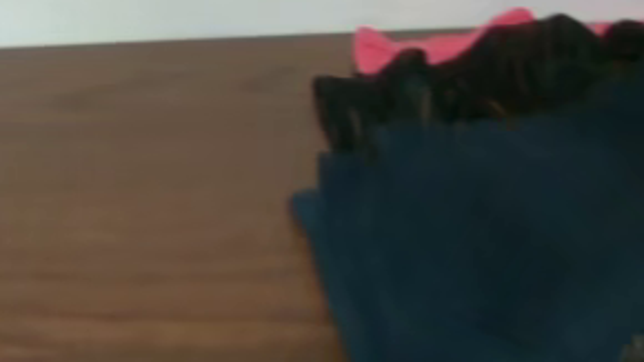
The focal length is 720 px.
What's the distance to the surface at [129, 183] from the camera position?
0.425m.

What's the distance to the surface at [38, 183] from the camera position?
0.423m.

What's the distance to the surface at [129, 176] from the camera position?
0.429m.

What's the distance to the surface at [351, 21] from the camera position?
0.594m.

